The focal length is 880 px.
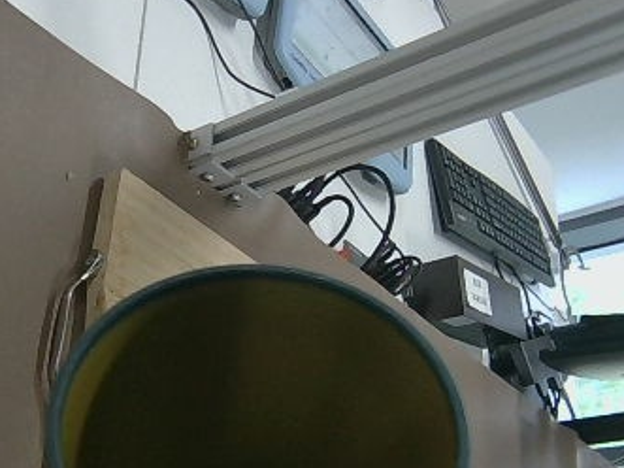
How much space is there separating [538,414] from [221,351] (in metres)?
1.042

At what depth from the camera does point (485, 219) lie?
140.1cm

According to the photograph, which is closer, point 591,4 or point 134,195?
point 591,4

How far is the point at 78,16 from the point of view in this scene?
734 millimetres

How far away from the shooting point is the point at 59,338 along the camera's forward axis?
0.480 m

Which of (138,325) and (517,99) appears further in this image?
(517,99)

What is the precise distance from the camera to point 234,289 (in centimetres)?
17.7

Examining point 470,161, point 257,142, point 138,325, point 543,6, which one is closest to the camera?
point 138,325

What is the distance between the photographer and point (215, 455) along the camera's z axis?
0.202 meters

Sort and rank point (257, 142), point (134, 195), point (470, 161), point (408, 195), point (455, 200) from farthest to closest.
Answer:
1. point (470, 161)
2. point (455, 200)
3. point (408, 195)
4. point (257, 142)
5. point (134, 195)

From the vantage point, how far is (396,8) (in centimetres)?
137.2

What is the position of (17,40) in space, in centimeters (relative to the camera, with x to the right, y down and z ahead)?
(-17.5, -11.5, 51.8)

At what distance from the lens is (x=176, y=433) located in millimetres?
193

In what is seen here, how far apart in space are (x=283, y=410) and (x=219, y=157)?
1.439ft

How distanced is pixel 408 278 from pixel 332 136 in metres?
0.481

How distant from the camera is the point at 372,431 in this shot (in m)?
0.183

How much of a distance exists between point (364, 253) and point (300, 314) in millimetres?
838

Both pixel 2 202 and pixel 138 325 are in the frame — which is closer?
pixel 138 325

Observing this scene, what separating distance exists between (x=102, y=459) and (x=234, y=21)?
0.815m

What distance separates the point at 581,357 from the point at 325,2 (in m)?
0.552

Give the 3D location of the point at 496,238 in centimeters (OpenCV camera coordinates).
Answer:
(29.0, 0.9, 141.8)

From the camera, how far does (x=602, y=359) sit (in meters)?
1.161

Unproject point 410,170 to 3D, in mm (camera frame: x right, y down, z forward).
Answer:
(128, -82, 1177)
